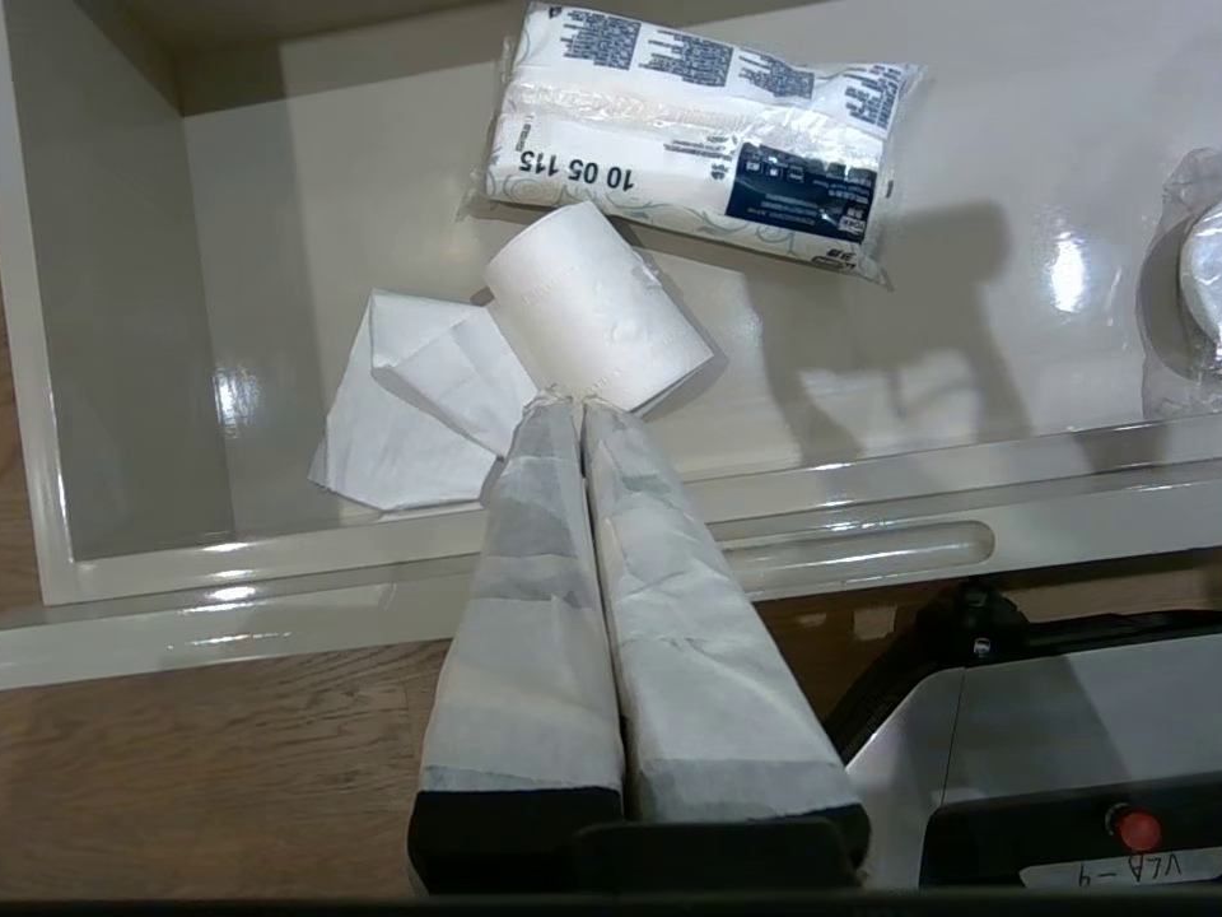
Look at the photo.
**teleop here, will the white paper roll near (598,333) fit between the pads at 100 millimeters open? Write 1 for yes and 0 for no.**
1

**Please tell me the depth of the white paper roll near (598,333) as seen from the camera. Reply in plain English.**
Around 391 millimeters.

